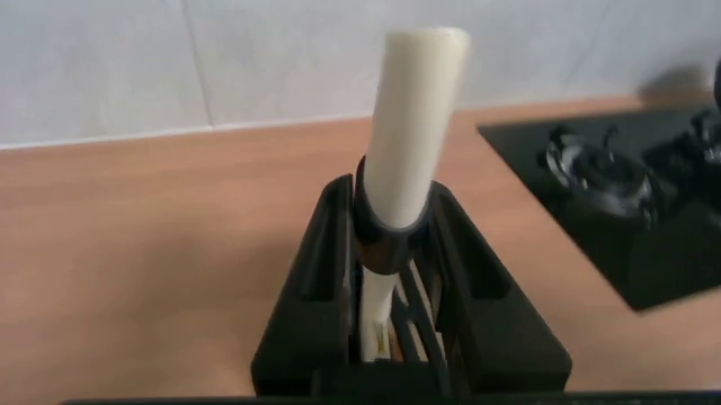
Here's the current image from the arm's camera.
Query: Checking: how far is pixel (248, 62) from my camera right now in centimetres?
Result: Approximately 56.0 centimeters.
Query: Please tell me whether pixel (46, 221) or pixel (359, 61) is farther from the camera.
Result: Pixel (359, 61) is deeper.
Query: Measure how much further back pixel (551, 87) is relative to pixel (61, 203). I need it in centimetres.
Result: About 35.3 centimeters further away.
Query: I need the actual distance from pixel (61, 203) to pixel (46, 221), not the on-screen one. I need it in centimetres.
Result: Roughly 3.1 centimeters in a straight line.
